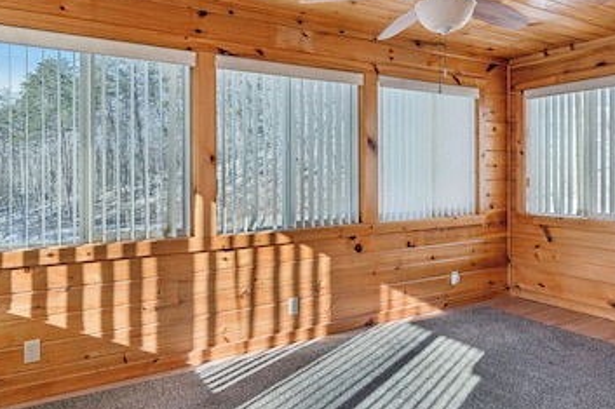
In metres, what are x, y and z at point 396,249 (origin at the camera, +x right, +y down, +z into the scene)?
(0.79, 0.39, 4.42)

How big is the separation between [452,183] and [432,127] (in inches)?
22.4

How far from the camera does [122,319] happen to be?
3340mm

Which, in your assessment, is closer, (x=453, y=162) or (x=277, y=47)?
(x=277, y=47)

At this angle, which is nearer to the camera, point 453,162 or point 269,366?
point 269,366

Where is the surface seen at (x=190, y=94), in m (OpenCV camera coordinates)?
(-0.77, -0.74, 3.48)

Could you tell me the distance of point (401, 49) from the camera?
4.36 metres

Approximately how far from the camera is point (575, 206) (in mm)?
4540

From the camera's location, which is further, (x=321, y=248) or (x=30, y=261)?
(x=321, y=248)

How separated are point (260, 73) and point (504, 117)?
108 inches

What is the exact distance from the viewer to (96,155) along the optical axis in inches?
125

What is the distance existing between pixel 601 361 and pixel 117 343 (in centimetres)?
315

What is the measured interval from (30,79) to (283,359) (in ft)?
7.64

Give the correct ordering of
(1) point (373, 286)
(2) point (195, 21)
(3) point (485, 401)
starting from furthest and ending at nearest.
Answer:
(1) point (373, 286) → (2) point (195, 21) → (3) point (485, 401)

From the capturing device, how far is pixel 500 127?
5.07m

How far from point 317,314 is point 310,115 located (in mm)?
1544

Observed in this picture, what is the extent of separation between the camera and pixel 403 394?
2964 mm

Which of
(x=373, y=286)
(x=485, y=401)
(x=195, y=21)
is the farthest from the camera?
(x=373, y=286)

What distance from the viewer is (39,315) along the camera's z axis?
3116 mm

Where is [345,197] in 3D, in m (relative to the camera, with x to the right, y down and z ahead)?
(0.33, -0.06, 4.15)

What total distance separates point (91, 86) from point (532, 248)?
4105mm

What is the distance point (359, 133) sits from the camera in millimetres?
4178

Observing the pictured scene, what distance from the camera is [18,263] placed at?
3.03 m
